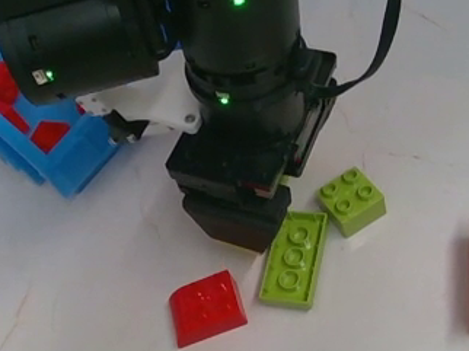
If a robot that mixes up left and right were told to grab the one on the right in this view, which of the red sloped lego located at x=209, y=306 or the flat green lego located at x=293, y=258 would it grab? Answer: The red sloped lego.
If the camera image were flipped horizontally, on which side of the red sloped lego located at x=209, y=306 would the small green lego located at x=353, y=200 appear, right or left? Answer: Left.
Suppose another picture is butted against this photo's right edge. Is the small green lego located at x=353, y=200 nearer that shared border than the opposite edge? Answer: Yes.
